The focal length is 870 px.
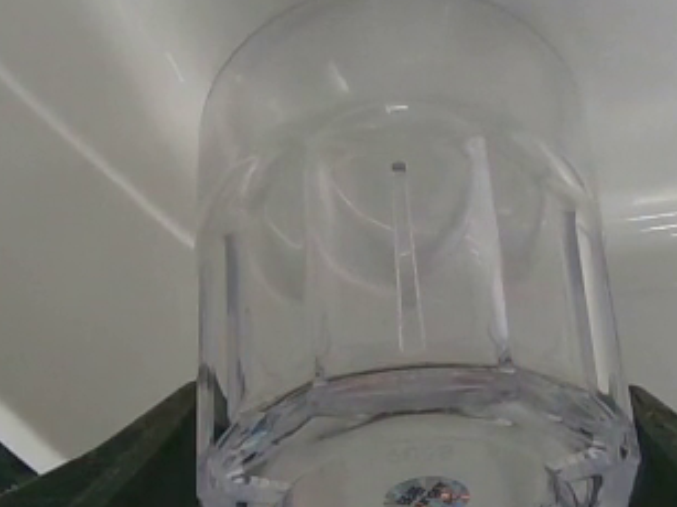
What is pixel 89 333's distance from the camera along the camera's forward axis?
0.172 meters

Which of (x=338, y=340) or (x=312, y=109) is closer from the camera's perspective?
(x=338, y=340)

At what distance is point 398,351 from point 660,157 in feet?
0.375

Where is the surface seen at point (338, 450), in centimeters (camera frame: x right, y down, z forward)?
(0.0, 2.5, 11.1)

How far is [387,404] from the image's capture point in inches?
4.19

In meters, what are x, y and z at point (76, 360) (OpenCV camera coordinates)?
(-0.049, 0.020, 0.168)

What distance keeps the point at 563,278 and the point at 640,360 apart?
0.304 feet

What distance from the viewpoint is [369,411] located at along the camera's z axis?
0.107 meters

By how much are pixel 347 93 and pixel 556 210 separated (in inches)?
1.49

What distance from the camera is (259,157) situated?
136mm

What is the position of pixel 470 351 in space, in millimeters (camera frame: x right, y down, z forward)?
(17, 12, 109)

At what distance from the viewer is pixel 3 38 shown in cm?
16.2

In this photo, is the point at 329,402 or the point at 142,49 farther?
the point at 142,49

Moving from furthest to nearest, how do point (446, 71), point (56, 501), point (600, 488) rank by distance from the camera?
point (446, 71) → point (600, 488) → point (56, 501)

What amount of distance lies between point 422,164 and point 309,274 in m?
0.024

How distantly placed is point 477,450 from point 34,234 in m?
0.094

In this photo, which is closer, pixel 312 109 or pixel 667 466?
pixel 667 466

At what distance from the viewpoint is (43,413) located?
158mm

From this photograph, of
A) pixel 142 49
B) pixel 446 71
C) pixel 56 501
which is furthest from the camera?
pixel 142 49

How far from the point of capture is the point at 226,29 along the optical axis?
0.185 metres

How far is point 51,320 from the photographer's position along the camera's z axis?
0.164m

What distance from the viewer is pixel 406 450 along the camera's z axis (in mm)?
112

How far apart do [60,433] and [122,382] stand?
0.019m
